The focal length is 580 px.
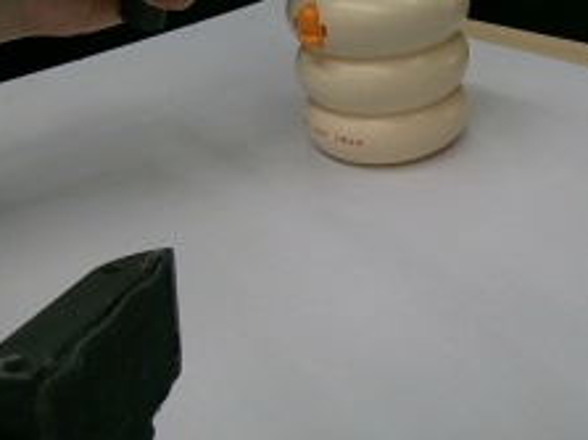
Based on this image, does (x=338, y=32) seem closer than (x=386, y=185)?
Yes

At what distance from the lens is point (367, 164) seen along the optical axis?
0.338m

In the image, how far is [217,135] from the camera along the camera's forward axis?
40.6 centimetres

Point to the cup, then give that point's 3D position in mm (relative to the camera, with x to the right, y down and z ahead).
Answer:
(381, 61), at (46, -83, 299)

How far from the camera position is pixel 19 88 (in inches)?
21.63

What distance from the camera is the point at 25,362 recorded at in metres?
0.064

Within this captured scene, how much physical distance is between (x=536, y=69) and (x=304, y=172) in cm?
20.8

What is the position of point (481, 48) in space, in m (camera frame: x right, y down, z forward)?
(0.157, -0.144, 0.467)

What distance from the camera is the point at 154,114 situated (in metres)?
0.454

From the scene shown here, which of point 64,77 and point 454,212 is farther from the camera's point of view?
point 64,77

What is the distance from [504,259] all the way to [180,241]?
0.165 m

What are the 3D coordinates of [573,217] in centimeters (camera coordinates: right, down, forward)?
(13.8, -0.1, 26.9)

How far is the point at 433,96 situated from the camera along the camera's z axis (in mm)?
314

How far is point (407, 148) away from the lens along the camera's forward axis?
0.324m

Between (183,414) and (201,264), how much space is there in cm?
8.9

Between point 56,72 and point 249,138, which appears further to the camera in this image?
point 56,72

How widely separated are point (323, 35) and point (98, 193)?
0.168 meters

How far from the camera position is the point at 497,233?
26.9 centimetres
